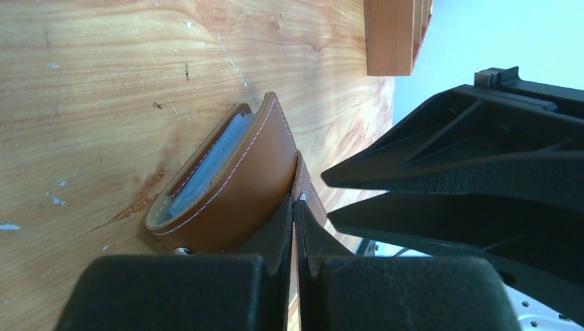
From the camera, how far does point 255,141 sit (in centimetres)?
12.0

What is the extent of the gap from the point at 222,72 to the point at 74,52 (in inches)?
2.33

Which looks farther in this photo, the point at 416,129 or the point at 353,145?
the point at 353,145

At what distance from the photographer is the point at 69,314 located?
1.18 inches

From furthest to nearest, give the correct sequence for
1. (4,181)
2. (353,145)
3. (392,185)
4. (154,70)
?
(353,145)
(392,185)
(154,70)
(4,181)

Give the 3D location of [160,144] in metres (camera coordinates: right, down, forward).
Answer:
(-0.048, -0.008, 0.105)

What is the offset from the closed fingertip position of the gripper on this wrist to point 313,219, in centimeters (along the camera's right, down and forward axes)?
(0.7, 0.1, -3.5)

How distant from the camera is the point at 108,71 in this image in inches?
3.36

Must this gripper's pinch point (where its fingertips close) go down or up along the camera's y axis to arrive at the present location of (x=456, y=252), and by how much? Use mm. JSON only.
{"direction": "down", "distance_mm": 18}

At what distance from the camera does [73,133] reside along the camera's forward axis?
79 mm

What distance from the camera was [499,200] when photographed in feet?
0.454

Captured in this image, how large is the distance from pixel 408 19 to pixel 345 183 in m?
0.243

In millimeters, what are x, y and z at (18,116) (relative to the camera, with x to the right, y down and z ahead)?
(-65, -12, 69)

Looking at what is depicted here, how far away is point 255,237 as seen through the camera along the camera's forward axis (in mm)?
94

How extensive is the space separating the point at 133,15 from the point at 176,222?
0.066m

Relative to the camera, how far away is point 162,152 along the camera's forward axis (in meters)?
0.105

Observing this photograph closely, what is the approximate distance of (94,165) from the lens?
85 mm

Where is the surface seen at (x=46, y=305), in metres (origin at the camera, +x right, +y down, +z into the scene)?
(-0.067, 0.036, 0.078)

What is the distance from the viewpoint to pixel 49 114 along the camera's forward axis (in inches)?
2.91

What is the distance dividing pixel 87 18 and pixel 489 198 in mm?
169

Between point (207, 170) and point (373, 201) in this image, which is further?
point (373, 201)

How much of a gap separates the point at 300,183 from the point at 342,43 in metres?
0.165

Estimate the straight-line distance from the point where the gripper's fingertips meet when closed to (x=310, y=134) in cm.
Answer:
8.6

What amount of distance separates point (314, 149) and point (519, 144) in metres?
0.135

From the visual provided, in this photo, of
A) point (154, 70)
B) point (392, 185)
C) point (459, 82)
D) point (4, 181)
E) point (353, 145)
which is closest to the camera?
point (4, 181)

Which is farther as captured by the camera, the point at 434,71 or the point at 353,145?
the point at 434,71

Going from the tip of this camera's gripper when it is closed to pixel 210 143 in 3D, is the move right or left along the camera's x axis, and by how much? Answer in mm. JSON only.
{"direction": "left", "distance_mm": 36}
